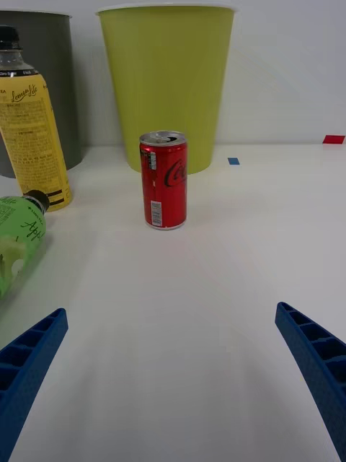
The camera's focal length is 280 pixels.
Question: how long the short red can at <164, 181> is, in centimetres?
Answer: 11.1 centimetres

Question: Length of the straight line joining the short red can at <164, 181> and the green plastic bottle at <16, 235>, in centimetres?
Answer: 15.3 centimetres

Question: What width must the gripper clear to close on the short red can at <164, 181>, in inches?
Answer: 1.9 inches

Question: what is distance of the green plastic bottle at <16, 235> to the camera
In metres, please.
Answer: 0.254 metres

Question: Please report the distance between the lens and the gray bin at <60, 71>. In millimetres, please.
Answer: 431 millimetres

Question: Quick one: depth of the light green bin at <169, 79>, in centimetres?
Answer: 38.6 centimetres

